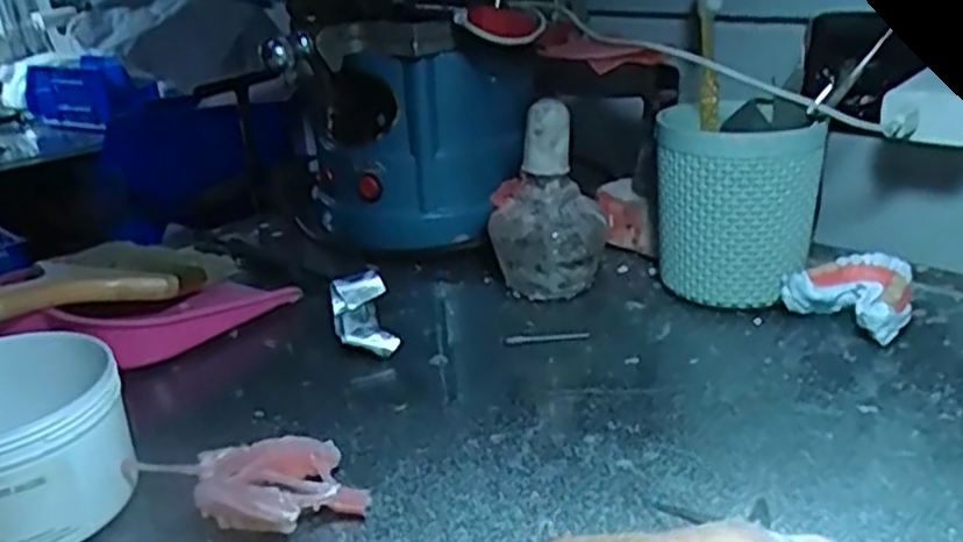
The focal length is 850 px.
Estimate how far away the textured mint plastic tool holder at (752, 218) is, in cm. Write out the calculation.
Edges: (692, 105), (692, 302)
Actual size ≈ 12.1 cm
Apparent size = 302 − 105 = 197 px
Depth = focal length × actual size / apparent size = 850 × 12.1 / 197 = 52.2 cm
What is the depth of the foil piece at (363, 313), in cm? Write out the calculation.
Edges: (361, 272), (385, 358)
Actual size ≈ 5.3 cm
Apparent size = √((385 − 361)² + (358 − 272)²) = 89 px
Depth = focal length × actual size / apparent size = 850 × 5.3 / 89 = 50.6 cm
